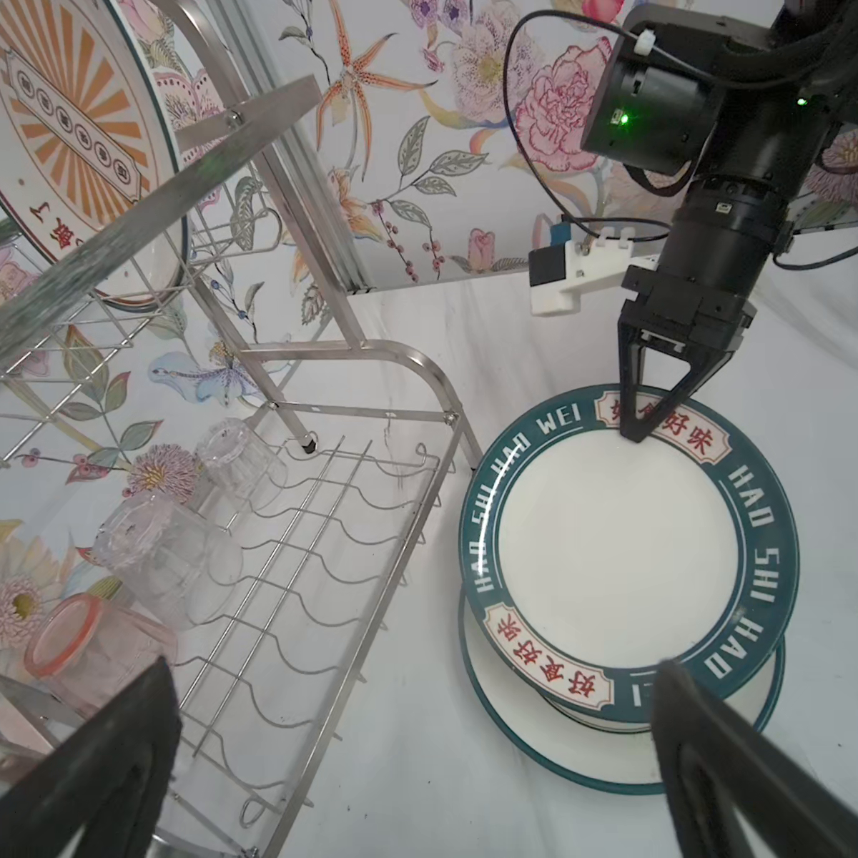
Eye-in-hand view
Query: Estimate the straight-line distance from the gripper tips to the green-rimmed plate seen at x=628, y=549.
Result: 26.8 centimeters
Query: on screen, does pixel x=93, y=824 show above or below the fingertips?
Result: below
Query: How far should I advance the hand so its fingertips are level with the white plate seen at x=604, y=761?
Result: 10.0 centimeters
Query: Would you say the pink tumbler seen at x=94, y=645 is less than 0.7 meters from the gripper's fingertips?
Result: yes
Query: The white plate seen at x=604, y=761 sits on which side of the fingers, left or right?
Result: right
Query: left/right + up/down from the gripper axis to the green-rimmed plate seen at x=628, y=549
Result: right 14.5 centimeters / down 12.9 centimeters
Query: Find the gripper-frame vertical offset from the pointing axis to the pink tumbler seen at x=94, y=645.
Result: down 20.6 centimeters
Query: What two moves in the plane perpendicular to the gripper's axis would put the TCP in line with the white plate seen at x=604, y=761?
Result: right 11.0 centimeters / down 19.8 centimeters
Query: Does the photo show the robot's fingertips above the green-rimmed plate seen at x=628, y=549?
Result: no
